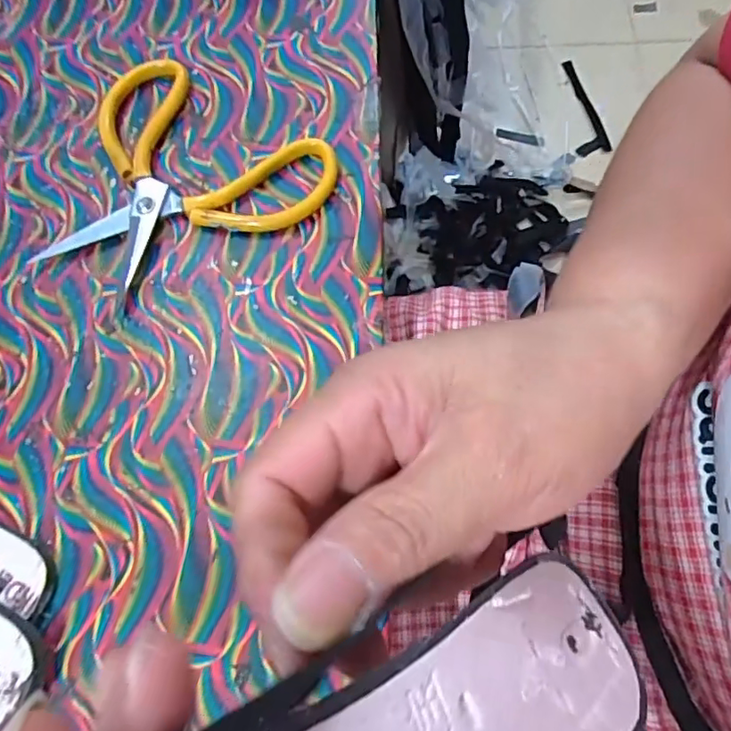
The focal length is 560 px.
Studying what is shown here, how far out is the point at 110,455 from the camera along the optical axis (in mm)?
309

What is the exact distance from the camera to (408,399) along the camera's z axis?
14.4cm

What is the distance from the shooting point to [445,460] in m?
0.129

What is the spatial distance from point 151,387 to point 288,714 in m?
0.252

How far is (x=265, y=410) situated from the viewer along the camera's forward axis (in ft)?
1.029

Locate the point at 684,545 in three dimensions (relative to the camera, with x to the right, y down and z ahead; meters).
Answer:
(0.139, 0.078, 0.245)

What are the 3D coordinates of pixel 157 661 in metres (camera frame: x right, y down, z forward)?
(-0.033, 0.047, 0.088)

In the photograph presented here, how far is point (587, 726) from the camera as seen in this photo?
13.3cm

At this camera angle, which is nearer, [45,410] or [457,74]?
[45,410]

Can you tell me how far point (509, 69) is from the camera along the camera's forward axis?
130.4 centimetres

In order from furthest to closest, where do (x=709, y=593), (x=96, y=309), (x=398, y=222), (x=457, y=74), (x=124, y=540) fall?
(x=398, y=222) → (x=457, y=74) → (x=96, y=309) → (x=124, y=540) → (x=709, y=593)

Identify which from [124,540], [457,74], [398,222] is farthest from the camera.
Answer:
[398,222]

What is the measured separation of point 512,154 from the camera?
1.190 meters

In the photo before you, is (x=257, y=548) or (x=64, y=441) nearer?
(x=257, y=548)

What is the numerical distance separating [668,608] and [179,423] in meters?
0.262

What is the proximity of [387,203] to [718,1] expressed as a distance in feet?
3.290

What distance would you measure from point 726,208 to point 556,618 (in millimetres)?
165

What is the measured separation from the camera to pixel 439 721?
0.112 meters

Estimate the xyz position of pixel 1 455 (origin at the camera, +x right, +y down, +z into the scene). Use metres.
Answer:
(-0.201, 0.049, 0.310)

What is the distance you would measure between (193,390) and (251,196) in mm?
134

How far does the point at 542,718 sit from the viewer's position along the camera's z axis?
4.99 inches

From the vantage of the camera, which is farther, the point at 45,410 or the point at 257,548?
the point at 45,410

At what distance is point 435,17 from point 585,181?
700 millimetres
